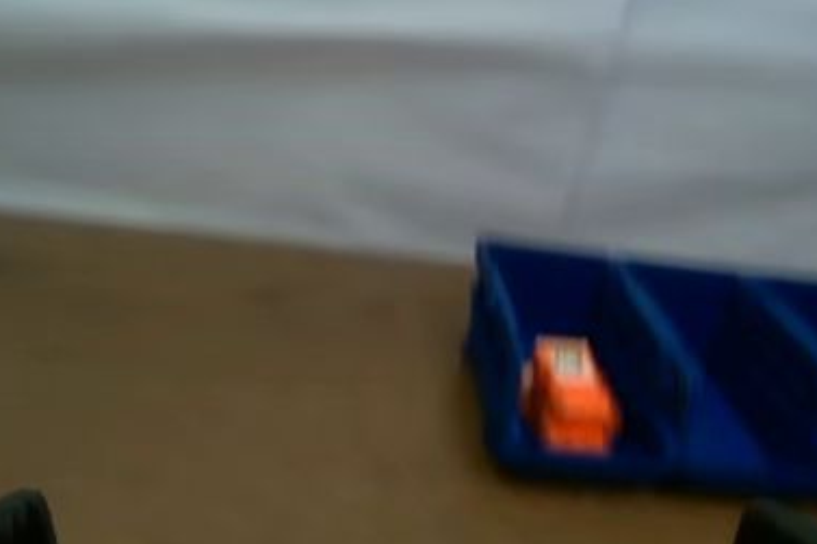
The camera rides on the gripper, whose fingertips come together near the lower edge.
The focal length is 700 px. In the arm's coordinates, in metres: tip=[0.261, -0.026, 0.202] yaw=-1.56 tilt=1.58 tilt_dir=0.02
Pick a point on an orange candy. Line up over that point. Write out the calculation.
Orange candy: at (571, 391)
Spot straight below the gripper: below the picture
Error right in the picture ≈ 0.113 m
Error up in the picture ≈ 0.263 m
Picture right, in the arm's axes = (cos(yaw), sin(yaw)) = (cos(-1.56), sin(-1.56)) = (0.011, -1.000)
Picture up, in the arm's axes = (-sin(yaw), cos(yaw)) = (1.000, 0.011)
Move = error right * picture right + error up * picture up = 0.113 * (0.011, -1.000) + 0.263 * (1.000, 0.011) = (0.264, -0.110) m
Goal = tip + move = (0.261, -0.026) + (0.264, -0.110) = (0.525, -0.136) m
Distance to move = sqrt(0.264^2 + (-0.110)^2) = 0.286 m
Lined up to begin with (within 0.02 m)? 0.286 >= 0.02, so no
